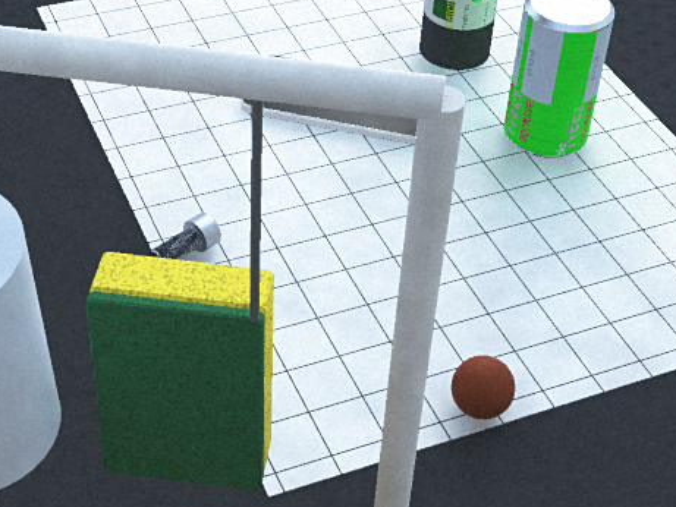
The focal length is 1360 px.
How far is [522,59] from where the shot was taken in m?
1.01

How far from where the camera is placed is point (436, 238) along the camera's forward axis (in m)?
0.50

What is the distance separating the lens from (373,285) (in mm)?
938

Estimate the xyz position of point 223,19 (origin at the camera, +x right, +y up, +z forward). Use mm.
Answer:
(-99, 202, 1170)

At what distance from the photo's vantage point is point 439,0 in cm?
109.4

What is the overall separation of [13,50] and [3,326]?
101 mm

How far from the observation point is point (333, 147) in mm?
1048

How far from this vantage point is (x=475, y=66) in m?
1.14

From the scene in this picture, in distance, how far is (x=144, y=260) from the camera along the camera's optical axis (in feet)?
1.86

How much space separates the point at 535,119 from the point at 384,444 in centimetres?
49.8

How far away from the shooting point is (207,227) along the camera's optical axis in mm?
939

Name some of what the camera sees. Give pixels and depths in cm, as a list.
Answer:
- bolt [191,238]: 93.8 cm
- ball [483,387]: 82.8 cm
- sponge [182,369]: 57.2 cm

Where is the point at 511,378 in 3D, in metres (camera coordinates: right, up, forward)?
(0.106, -0.077, 0.838)

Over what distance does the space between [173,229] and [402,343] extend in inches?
18.09

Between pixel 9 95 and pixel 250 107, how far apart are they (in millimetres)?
1157
